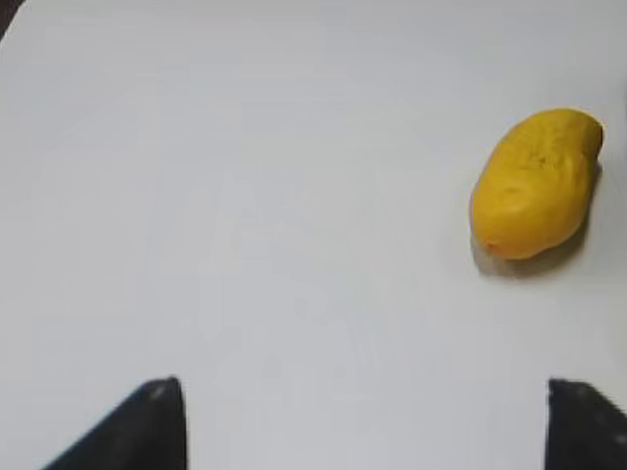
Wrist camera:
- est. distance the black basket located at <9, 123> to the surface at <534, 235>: Can't see any black basket.
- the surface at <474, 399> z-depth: 0.408 metres.
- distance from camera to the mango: 0.441 metres.
